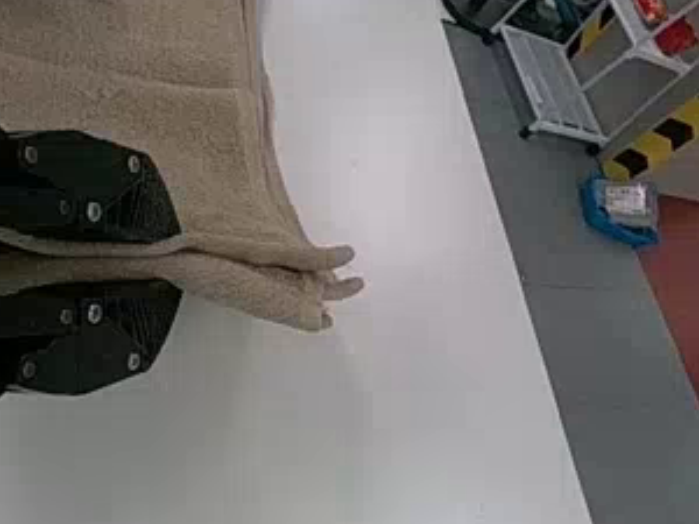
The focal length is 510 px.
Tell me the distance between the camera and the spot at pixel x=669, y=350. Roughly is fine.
1.8 m
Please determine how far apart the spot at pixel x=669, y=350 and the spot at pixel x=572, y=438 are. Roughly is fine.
0.7 m
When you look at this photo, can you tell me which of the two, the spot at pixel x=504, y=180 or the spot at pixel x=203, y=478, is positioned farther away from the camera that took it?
the spot at pixel x=504, y=180
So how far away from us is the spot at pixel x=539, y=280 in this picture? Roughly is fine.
1.6 m
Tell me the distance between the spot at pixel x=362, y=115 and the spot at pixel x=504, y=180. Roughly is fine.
1.5 m
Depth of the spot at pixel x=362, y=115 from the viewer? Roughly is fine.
0.4 m
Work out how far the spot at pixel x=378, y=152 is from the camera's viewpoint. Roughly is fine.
0.4 m
